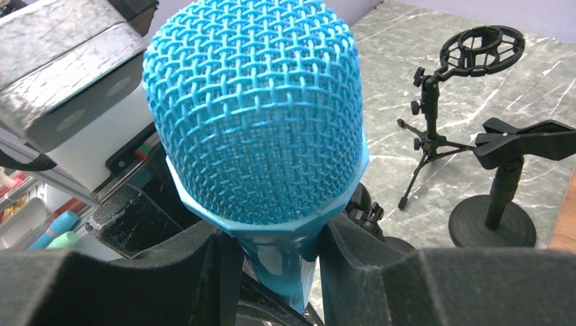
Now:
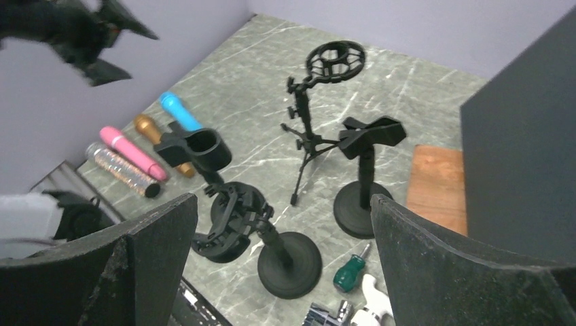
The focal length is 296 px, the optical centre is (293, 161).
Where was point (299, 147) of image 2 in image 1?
[416, 147]
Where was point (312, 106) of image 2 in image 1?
[439, 102]
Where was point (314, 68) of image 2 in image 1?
[450, 59]
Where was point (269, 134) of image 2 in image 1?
[383, 129]
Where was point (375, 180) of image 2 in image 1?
[512, 199]
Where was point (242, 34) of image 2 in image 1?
[365, 23]
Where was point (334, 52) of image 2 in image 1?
[478, 40]
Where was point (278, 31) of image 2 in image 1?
[406, 18]
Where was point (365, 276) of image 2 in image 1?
hidden
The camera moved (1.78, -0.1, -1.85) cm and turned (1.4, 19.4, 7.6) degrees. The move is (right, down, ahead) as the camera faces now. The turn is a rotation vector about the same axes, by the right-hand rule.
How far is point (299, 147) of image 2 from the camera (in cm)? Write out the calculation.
Match in image 1: (416, 147)
Lens distortion: small
Corrected for the turn = (416, 147) rotated by (-1.4, -19.4, -7.6) degrees = (307, 146)
Disparity in x = 307 - 299 = 8 px, too small to triangulate
Depth ≈ 56.9 cm
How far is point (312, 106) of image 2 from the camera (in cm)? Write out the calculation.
Match in image 1: (439, 102)
Lens distortion: small
Corrected for the turn = (439, 102) rotated by (-1.4, -19.4, -7.6) degrees = (321, 104)
Disparity in x = 321 - 312 = 9 px, too small to triangulate
Depth ≈ 69.5 cm
